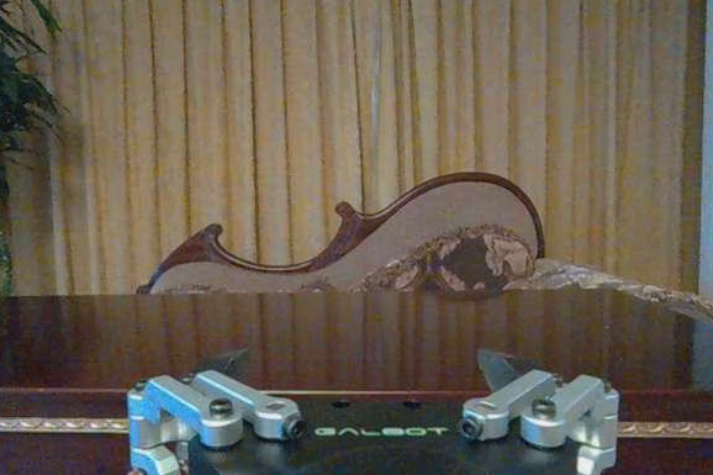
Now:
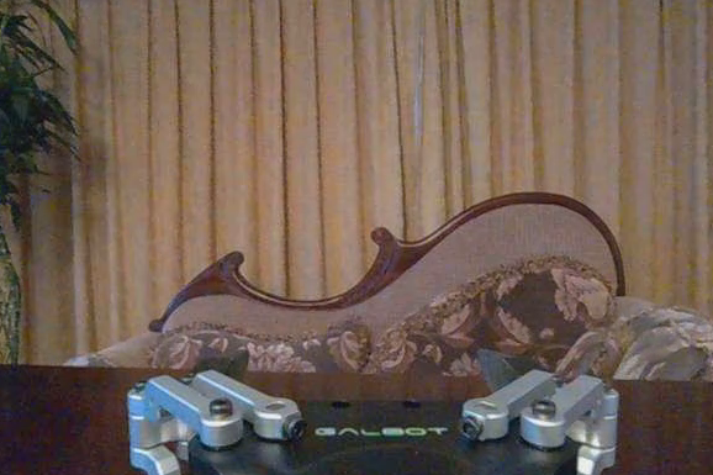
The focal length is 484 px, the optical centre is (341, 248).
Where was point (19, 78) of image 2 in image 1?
[3, 61]
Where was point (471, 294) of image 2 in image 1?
[419, 256]
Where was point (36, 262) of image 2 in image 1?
[15, 236]
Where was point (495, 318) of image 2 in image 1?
[438, 275]
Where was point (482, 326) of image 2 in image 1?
[428, 282]
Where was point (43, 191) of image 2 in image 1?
[26, 169]
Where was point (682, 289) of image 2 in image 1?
[593, 253]
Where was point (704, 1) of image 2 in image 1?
[615, 11]
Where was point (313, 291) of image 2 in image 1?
[282, 258]
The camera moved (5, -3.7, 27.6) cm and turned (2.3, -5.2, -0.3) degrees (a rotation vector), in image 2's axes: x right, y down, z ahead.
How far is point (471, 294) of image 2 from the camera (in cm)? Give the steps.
In image 1: (419, 256)
Lens distortion: small
Without the rotation = (419, 256) rotated by (-2.3, 5.2, 0.3) degrees = (465, 276)
Shift in y = 276 - 294 = -18 px
Pixels from centre = 276 - 248 = 28 px
Depth = (focal length × move down - pixels from centre × move ahead) / shift = (484 × (-3.7) - 28 × 27.6) / (-18) = (-1790.8 - 772.8) / (-18) = -2563.6 / (-18) = 142.4 cm
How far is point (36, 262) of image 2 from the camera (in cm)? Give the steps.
In image 1: (15, 236)
Lens distortion: small
Without the rotation = (15, 236) rotated by (-2.3, 5.2, 0.3) degrees = (75, 254)
Shift in x = 75 - 36 = 39 px
Pixels from centre = 75 - 341 = -266 px
Depth = (focal length × move right - pixels from centre × move ahead) / shift = (484 × 5 - (-266) × 27.6) / 39 = (2420 - (-7341.6)) / 39 = 9761.6 / 39 = 250.3 cm
